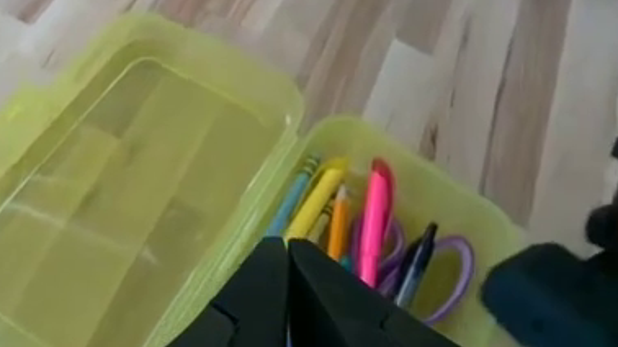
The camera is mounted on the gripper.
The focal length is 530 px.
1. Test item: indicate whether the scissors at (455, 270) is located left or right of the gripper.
right
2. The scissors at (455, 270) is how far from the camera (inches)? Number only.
13.0
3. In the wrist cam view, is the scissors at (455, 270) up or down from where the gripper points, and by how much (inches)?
down: 4.5
